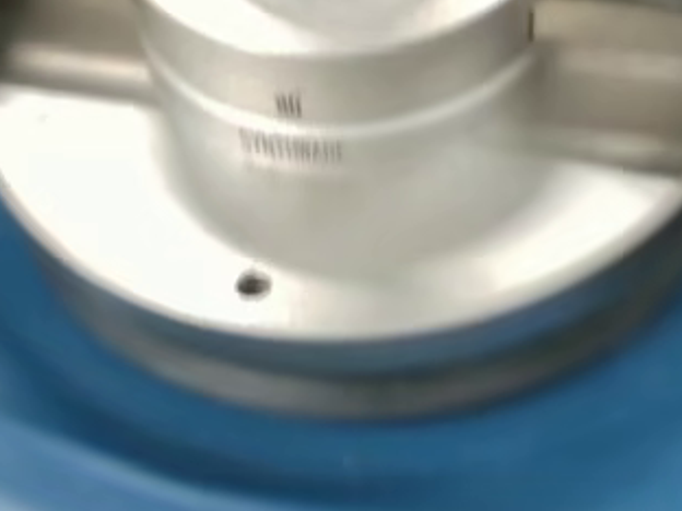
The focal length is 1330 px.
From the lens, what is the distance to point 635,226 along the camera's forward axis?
22.4 centimetres

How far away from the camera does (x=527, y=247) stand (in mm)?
225

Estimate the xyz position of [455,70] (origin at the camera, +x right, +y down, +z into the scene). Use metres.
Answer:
(0.018, -0.029, 0.207)

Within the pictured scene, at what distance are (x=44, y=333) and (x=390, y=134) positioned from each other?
8.5 cm

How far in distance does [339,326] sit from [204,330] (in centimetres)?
2.3

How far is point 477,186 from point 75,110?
8.0 cm

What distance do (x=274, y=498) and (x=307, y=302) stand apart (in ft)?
0.119

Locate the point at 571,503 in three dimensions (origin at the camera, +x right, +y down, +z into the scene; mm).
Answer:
(39, 42, 227)

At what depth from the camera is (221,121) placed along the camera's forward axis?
0.715 feet

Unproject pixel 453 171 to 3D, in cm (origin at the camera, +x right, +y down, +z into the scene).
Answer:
(1.9, -1.4, 22.1)

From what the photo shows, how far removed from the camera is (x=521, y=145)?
22.7 cm

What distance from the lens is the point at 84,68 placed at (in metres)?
0.256

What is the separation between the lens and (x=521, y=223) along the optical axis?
22.7 cm

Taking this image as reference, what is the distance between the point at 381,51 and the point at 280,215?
3.8 cm

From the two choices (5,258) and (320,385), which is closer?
(320,385)

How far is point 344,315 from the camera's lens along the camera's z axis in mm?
221

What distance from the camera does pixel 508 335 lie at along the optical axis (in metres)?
0.224

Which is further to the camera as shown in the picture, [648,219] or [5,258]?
[5,258]

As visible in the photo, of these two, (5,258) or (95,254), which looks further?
(5,258)

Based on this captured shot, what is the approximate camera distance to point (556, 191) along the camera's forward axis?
0.229m

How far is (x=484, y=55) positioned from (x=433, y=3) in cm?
1.2
